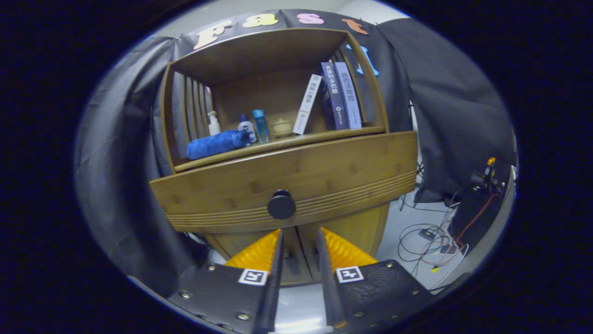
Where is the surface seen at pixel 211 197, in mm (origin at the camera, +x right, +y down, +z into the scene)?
(-156, 49, 231)

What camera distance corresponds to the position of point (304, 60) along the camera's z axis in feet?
1.528

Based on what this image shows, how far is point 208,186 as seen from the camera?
22.3 cm

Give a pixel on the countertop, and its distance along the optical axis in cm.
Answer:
(324, 135), 30.4 cm

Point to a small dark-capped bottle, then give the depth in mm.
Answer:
(245, 126), 535 mm

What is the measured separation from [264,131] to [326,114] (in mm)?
245

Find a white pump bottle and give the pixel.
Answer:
[214,124]

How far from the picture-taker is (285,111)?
60.8 cm

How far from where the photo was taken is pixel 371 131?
1.040 ft

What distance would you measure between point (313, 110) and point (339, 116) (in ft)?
0.758

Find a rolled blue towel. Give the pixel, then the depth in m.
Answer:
[215,144], 0.333 m

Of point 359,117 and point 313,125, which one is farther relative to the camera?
point 313,125

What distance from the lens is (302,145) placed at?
0.304 metres

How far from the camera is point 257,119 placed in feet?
1.706

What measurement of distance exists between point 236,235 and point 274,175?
0.189 meters

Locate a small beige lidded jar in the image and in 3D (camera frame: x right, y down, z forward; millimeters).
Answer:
(281, 128), at (-68, -187, 523)

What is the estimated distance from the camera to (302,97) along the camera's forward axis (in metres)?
0.597

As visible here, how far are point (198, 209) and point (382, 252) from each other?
3.029 ft

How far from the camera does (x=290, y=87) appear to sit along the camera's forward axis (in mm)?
576

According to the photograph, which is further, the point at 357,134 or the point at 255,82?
the point at 255,82

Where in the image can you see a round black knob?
(281,204)

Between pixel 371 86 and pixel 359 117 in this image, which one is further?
pixel 359 117

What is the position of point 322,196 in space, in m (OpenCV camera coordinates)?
(0.037, 0.045, 0.252)
